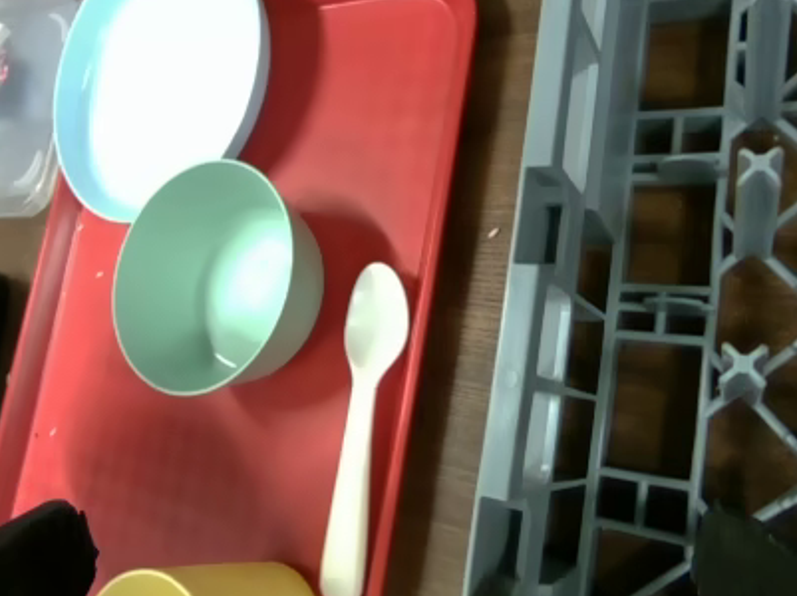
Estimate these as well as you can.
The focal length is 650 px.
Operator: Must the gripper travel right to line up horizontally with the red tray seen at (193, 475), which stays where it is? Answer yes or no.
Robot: No
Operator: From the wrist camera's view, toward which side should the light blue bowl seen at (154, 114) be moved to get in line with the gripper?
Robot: right
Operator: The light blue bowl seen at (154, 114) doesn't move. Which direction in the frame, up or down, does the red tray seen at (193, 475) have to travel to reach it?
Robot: up
